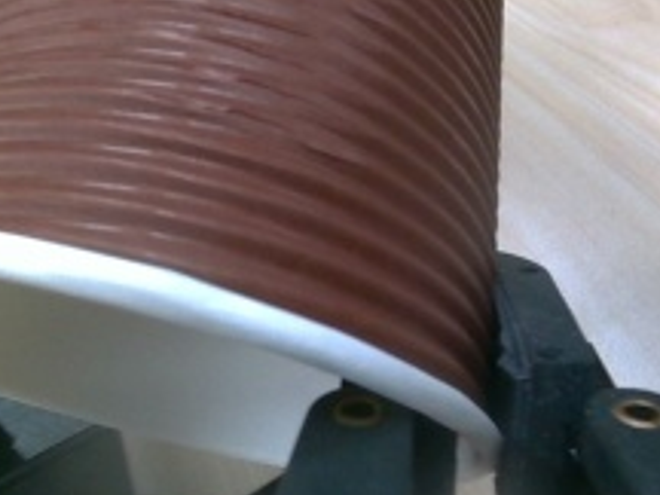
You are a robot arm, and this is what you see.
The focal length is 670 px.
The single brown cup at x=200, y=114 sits 70 millimeters from the camera.
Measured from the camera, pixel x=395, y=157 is 77 millimeters away.
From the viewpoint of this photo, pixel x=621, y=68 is 252 millimeters away.
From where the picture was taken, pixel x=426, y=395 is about 71 millimeters away.
